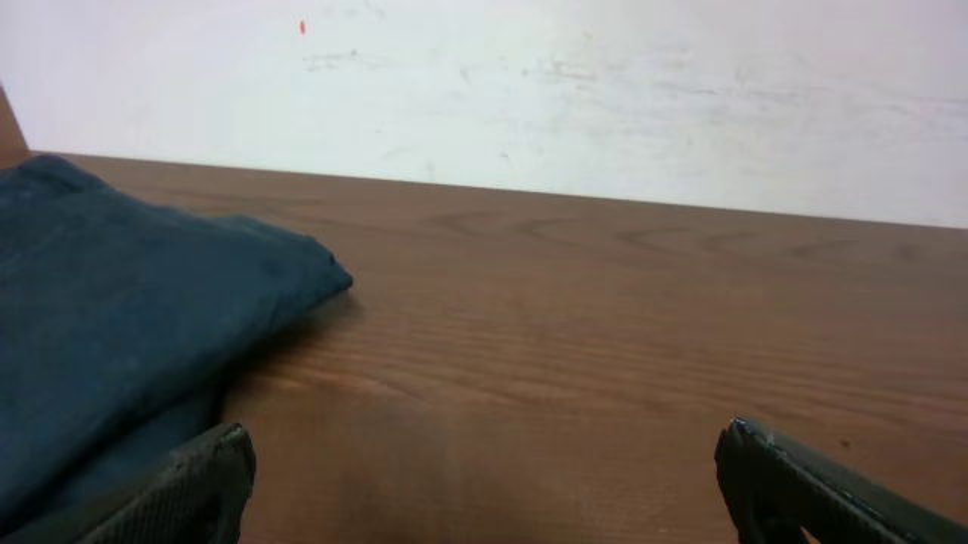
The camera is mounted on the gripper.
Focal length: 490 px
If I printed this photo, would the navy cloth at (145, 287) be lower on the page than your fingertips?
no
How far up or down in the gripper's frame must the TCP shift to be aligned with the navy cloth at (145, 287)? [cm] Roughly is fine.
down by 4
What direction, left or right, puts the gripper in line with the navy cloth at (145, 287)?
left
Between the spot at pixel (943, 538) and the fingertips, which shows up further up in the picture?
the fingertips
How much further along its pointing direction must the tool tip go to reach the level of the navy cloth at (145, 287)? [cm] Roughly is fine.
15
